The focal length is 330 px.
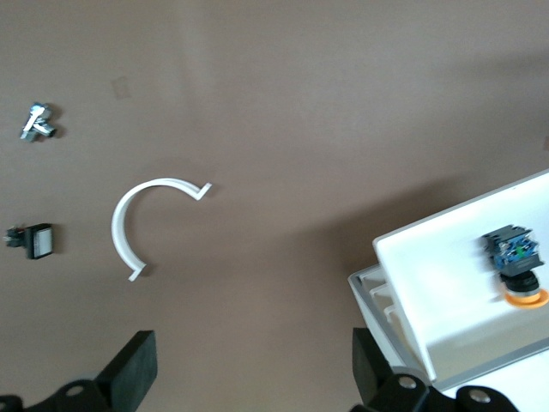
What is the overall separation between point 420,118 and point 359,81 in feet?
0.378

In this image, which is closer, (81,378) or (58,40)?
(58,40)

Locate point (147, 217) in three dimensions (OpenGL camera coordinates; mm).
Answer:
(-206, -12, -529)

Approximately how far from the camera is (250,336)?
0.582 meters

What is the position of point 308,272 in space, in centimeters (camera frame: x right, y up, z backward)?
(5.3, -10.6, -56.5)

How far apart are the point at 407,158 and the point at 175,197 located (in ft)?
1.238

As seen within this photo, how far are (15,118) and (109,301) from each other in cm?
31.4

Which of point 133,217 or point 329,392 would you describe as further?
point 329,392

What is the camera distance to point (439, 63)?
50.8cm

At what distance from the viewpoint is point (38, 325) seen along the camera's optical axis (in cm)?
55.4

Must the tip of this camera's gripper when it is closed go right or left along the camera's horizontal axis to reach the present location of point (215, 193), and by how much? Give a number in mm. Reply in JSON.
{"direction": "left", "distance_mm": 87}

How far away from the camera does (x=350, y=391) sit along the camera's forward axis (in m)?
0.619

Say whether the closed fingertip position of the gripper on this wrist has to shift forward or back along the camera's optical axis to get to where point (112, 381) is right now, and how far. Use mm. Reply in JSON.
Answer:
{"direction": "back", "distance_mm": 51}

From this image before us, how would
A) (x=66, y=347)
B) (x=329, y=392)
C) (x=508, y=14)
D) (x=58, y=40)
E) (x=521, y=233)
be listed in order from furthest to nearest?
(x=329, y=392)
(x=66, y=347)
(x=508, y=14)
(x=58, y=40)
(x=521, y=233)

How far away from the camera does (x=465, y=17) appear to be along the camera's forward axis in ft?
1.629

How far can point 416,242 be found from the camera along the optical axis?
13.57 inches

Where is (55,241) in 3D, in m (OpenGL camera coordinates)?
(-0.355, -0.051, -0.527)

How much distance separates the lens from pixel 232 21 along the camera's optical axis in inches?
18.82

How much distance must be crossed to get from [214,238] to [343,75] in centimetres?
32.4

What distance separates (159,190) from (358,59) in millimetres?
364

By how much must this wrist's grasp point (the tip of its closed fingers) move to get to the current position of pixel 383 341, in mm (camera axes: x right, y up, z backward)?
(145, -105, -256)

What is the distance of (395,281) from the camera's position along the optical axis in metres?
0.327

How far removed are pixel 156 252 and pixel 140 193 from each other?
100mm

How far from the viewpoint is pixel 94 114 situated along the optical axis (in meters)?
0.492

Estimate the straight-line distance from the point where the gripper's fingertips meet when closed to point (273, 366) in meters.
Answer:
0.486

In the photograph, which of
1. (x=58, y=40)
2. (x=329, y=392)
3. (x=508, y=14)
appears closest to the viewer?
(x=58, y=40)
